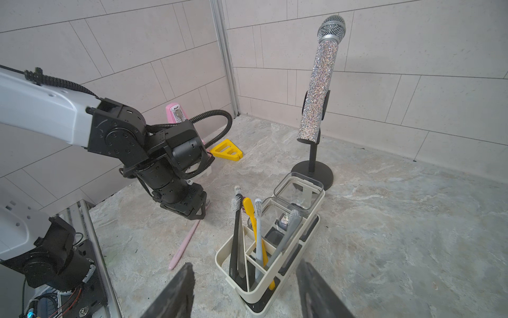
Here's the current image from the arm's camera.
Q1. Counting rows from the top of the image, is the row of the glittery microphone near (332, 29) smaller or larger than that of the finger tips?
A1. The row number is smaller for the glittery microphone near (332, 29).

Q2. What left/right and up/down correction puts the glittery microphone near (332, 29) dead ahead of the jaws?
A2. The move is 15.9 cm to the right and 15.6 cm up.

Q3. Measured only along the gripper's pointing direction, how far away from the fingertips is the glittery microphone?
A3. 34.6 cm along the approach axis.

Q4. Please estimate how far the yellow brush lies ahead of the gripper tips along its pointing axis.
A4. 13.9 cm or so.

